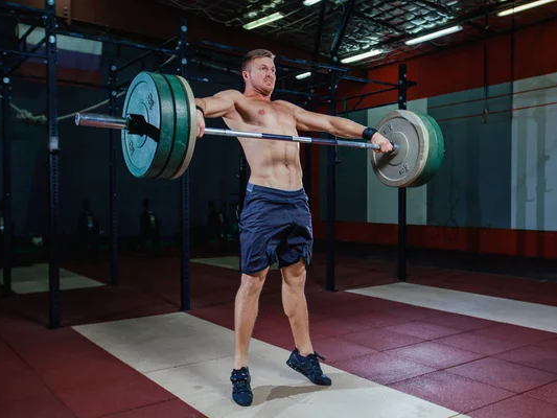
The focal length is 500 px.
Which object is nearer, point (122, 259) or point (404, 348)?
point (404, 348)

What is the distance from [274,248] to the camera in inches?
84.2

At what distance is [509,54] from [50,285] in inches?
226

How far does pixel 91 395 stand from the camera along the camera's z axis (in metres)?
2.13

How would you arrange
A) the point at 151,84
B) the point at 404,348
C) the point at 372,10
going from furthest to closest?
the point at 372,10, the point at 404,348, the point at 151,84

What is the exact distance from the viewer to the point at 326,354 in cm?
268

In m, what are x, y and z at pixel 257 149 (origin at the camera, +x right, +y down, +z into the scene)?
(-0.09, -0.26, 2.19)

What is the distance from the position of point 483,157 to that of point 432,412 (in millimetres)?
5158

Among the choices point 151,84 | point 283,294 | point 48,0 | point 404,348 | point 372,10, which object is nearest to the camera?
point 151,84

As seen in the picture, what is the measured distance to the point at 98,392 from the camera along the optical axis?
7.08ft

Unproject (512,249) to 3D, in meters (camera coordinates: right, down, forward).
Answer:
(2.87, 0.49, 6.05)

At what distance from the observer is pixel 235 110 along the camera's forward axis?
85.4 inches

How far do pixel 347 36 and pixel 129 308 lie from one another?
188 inches

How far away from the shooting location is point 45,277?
18.1ft

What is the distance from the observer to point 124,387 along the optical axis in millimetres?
2215

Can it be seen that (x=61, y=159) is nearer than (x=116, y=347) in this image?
No

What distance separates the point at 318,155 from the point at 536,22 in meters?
4.19

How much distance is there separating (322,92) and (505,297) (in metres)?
5.42

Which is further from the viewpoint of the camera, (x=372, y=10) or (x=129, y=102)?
(x=372, y=10)

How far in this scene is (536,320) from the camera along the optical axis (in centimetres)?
345

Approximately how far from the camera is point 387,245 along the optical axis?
304 inches

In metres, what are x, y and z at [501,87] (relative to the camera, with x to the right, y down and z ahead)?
(2.79, -1.52, 6.19)

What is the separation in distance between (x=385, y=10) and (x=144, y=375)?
5.15 metres
